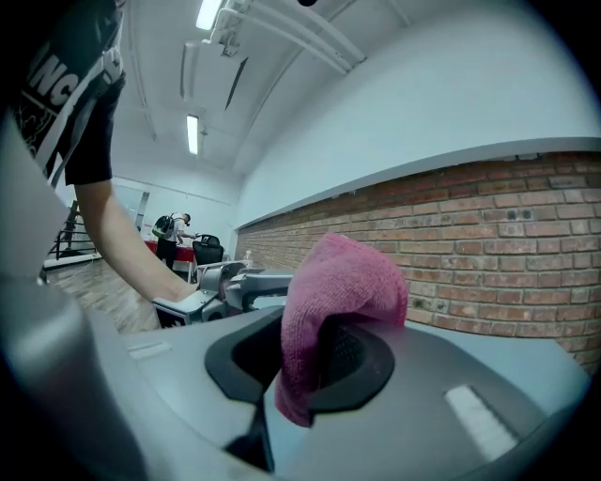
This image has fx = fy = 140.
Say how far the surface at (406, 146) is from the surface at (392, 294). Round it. I get 71 cm.
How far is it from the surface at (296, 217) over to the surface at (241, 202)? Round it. Roughly 265 cm.
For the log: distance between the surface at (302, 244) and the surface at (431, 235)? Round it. I'd say 90 cm.
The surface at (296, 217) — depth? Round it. Looks like 136 cm.
